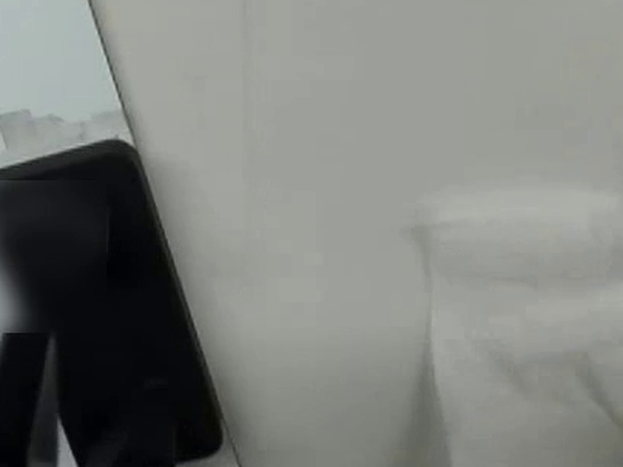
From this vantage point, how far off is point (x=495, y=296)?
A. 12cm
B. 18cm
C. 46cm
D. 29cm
C
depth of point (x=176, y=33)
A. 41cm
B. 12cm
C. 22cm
A
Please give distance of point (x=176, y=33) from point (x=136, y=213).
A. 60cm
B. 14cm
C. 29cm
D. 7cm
D
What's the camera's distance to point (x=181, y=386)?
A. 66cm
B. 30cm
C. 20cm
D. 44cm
D
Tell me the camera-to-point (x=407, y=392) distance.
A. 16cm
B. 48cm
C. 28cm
B
